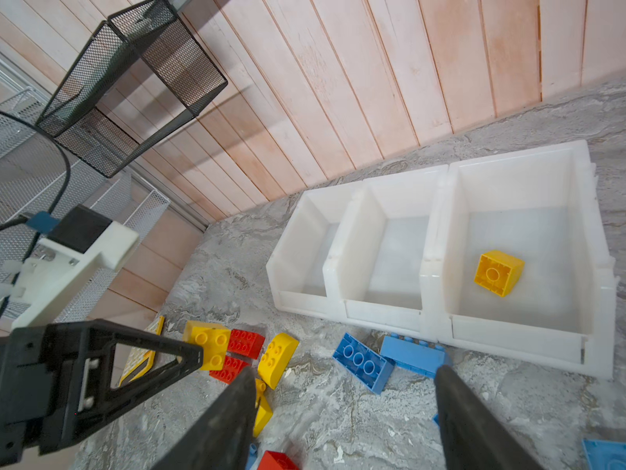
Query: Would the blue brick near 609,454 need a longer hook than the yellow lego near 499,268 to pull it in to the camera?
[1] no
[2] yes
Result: 1
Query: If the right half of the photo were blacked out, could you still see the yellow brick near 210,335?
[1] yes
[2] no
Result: 1
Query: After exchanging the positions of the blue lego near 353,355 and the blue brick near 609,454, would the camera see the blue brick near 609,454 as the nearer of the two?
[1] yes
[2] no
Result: 2
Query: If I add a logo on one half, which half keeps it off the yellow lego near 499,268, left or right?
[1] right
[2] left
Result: 2
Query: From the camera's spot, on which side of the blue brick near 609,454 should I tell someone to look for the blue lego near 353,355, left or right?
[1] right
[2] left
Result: 2
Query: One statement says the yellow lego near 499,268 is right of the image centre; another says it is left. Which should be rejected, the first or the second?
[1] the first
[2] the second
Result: 2
